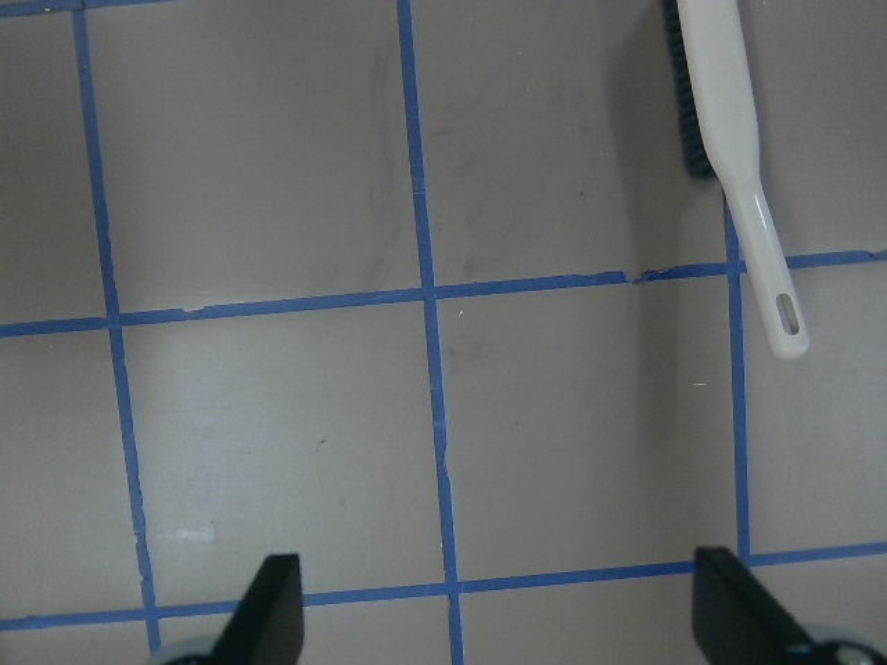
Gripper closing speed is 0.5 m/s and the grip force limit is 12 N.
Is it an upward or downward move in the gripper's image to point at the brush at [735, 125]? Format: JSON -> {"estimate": "up"}
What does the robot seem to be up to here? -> Possibly reaching for a brush
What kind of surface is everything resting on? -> It is a flat grey surface divided into squares by blue lines.
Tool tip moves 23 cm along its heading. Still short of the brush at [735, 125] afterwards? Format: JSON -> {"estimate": true}
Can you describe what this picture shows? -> A white-handled brush with dark bristles lies on a grey surface marked with a grid of blue lines, with two dark gripper fingertips at the bottom edge.
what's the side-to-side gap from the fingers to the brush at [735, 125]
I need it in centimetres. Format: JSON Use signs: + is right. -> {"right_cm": 18.6}
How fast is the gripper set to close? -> The gripper is set to close at 0.5 m/s.
